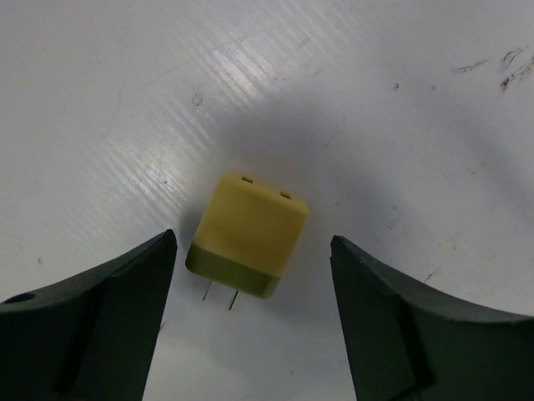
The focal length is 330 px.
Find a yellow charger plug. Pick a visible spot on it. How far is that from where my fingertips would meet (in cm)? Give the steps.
Where the fingertips would meet: pixel (252, 241), depth: about 14.9 cm
Yellow charger plug: pixel (253, 220), depth: about 13.3 cm
Ahead = object depth - fingertip depth = 13.3 - 14.9 = -1.6 cm
Right of the fingertips: about 0.1 cm
Down from the fingertips: about -1.0 cm
Straight-line distance = sqrt(ahead^2 + right^2 + down^2) = sqrt((-1.6)^2 + 0.1^2 + (-1.0)^2) = 1.9 cm
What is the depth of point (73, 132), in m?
0.149
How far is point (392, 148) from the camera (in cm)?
15.0
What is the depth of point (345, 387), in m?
0.183
